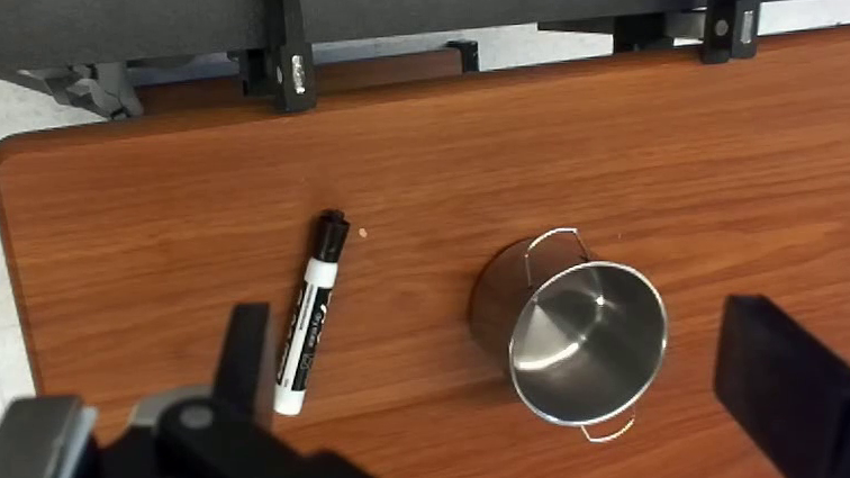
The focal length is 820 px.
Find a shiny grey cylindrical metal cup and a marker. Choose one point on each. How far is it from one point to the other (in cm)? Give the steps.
Shiny grey cylindrical metal cup: at (568, 313), depth ≈ 52.7 cm
Marker: at (294, 369), depth ≈ 48.7 cm
Gap in the image plane ≈ 17.5 cm
Depth gap = 52.7 - 48.7 = 4.0 cm
Distance = sqrt(gap in the image plane^2 + depth gap^2) = sqrt(17.5^2 + 4.0^2) = 18.0 cm
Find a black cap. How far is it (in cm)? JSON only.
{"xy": [334, 225], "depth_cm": 46.2}
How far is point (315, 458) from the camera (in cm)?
9.7
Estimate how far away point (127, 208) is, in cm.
44.1
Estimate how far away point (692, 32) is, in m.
0.508
